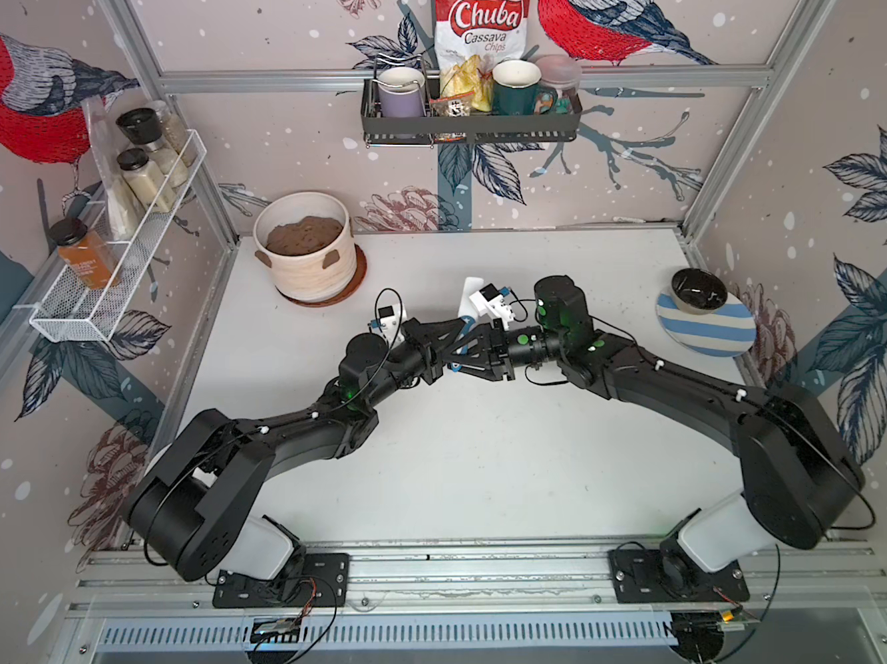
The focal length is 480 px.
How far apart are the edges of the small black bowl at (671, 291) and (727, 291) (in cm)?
11.3
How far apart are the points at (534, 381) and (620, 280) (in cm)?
51.9
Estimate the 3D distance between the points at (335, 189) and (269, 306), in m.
0.322
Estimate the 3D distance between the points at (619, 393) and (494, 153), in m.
0.693
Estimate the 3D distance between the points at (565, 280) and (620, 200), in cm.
66.6
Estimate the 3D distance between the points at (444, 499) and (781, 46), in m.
1.036
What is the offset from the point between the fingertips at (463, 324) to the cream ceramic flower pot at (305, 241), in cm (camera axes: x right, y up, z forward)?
-33.4, 15.4, 26.1
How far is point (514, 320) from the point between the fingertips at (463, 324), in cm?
9.0
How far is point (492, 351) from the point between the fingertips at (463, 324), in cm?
11.1
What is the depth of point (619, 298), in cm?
109.3
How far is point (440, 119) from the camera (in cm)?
87.2
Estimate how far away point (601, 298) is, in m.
1.100
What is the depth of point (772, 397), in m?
0.481
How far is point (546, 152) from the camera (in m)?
1.143
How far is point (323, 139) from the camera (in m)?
1.095
